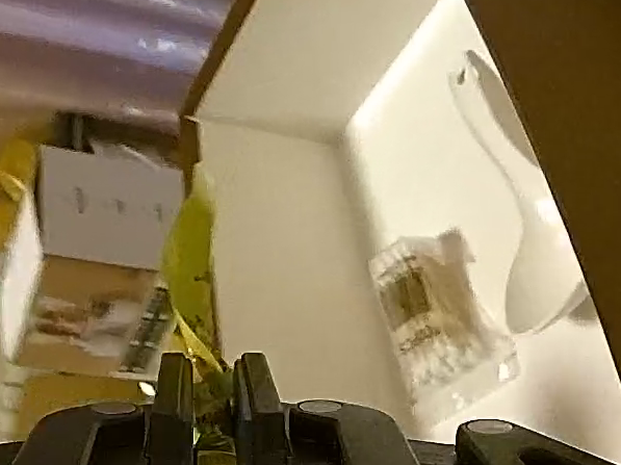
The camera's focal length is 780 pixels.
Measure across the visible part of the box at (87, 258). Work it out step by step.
Physical span ≈ 18.1 cm
Endpoints: (74, 372), (100, 154)
Apparent span = √((100 - 74)² + (372 - 154)²) = 220 px
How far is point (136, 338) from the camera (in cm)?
60.2
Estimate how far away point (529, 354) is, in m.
0.325
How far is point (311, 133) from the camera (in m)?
0.513
